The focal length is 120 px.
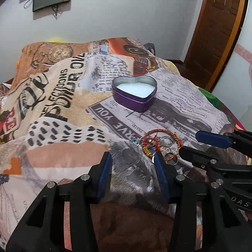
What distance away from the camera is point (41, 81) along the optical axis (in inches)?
9.98

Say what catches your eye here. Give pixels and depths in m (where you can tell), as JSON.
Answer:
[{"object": "purple heart-shaped tin", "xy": [134, 93]}, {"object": "wooden door", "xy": [214, 39], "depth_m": 1.026}]

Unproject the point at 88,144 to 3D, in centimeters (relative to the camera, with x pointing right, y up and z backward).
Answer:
(-4.8, -2.4, -14.6)

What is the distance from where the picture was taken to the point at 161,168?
3.47 inches

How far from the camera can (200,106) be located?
25.0 cm

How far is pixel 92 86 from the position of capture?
26.7 cm

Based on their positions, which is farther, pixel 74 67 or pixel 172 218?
pixel 74 67

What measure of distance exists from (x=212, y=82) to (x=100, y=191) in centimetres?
133.5

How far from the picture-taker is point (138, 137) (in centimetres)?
18.8

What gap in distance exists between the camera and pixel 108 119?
208mm

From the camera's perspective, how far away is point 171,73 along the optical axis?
0.368 m

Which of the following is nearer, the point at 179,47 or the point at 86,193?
the point at 86,193

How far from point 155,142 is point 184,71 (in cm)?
207.8

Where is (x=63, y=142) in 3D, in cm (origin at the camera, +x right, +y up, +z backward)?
(-8.3, -2.1, -14.3)

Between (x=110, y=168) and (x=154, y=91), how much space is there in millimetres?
190

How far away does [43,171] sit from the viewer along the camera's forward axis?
0.106m

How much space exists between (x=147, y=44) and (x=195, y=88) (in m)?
1.278

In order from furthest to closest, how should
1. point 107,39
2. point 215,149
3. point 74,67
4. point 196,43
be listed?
point 196,43 → point 107,39 → point 74,67 → point 215,149
